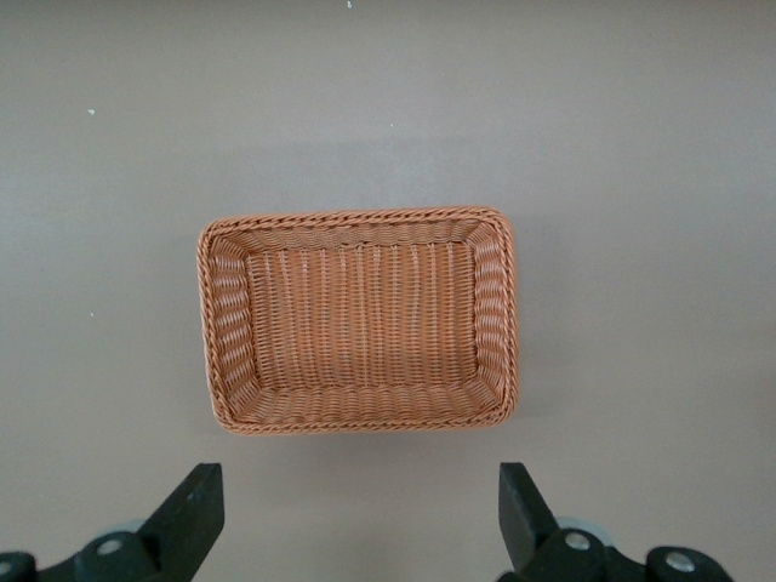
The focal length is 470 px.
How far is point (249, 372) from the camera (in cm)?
56.8
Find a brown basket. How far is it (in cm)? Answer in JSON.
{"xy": [348, 320], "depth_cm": 57.0}
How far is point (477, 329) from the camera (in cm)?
56.2
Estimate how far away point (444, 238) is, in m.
0.55
